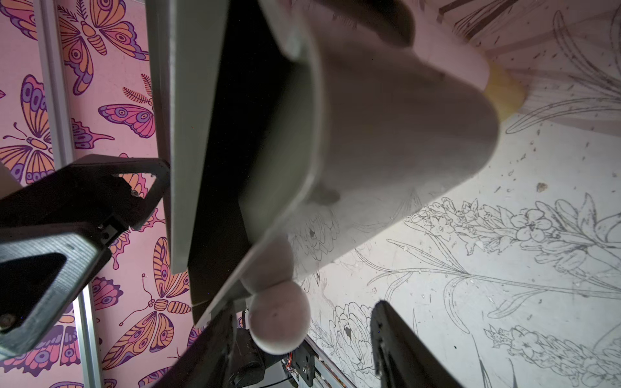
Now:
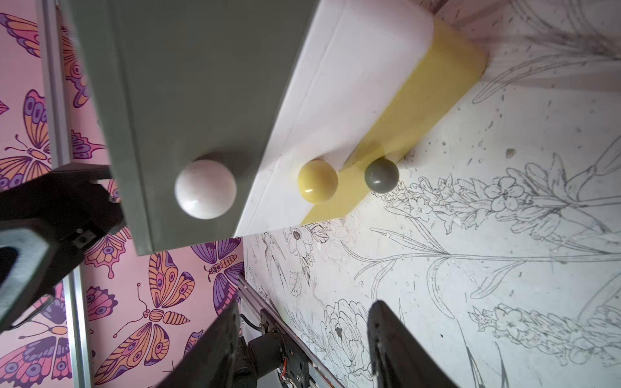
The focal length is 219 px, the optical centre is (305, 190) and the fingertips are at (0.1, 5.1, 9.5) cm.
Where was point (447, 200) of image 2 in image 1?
[471, 223]
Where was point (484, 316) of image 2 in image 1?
[499, 334]
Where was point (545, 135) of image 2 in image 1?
[579, 175]
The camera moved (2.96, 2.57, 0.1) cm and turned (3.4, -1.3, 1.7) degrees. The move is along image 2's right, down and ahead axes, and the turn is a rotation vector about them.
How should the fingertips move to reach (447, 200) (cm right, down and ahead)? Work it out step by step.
Match in image 1: (471, 223)
Lens distortion: small
With the camera's turn undone = (471, 223) rotated by (-3.4, 1.3, -1.7) degrees = (482, 232)
Shift in x = 482 - 447 = 35 px
Pixels from centre = 482 - 305 = 177 px
Depth = (focal length × move right - pixels from centre × move ahead) / shift = (219 × 2.96 - 177 × 0.1) / 35 = (648.24 - 17.7) / 35 = 630.54 / 35 = 18.0 cm
Right of the camera = (x - centre x) × depth / focal length = (447 - 305) × 18.0 / 219 = 11.7 cm
Down from the camera = (y - centre y) × depth / focal length = (200 - 190) × 18.0 / 219 = 0.8 cm
Offset = (right, down, depth) - fingertips = (11.7, 0.8, 18.0) - (0.1, 5.1, 9.5) = (11.6, -4.3, 8.5) cm
Between the fingers? no
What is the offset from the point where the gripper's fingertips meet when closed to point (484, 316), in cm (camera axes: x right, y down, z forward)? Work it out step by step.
Match in image 1: (499, 334)
Lens distortion: small
With the camera's turn undone = (499, 334) rotated by (-3.4, 1.3, -1.7) degrees = (521, 350)
Shift in x = 521 - 484 = 37 px
Pixels from centre = 521 - 305 = 216 px
Depth = (focal length × move right - pixels from centre × move ahead) / shift = (219 × 2.96 - 216 × 0.1) / 37 = (648.24 - 21.6) / 37 = 626.64 / 37 = 16.9 cm
Right of the camera ≈ 13.9 cm
Down from the camera ≈ 9.1 cm
Offset = (right, down, depth) - fingertips = (13.9, 9.1, 16.9) - (0.1, 5.1, 9.5) = (13.8, 4.0, 7.4) cm
Between the fingers? no
